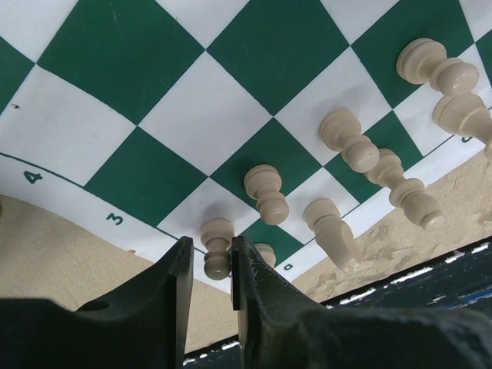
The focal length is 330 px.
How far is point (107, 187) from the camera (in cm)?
13.6
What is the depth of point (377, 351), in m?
0.03
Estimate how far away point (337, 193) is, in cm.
16.2
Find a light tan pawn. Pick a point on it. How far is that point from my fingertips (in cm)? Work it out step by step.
Where the fingertips would meet: at (217, 243), depth: about 14.8 cm
Light tan pawn: at (423, 65), depth: about 11.8 cm
Ahead = object depth - fingertip depth = 11.8 - 14.8 = -3.0 cm
Right of the fingertips: about 7.5 cm
Down from the fingertips: about -6.9 cm
Straight-line distance = sqrt(ahead^2 + right^2 + down^2) = sqrt((-3.0)^2 + 7.5^2 + (-6.9)^2) = 10.6 cm
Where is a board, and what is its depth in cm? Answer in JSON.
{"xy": [101, 109], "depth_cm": 11.5}
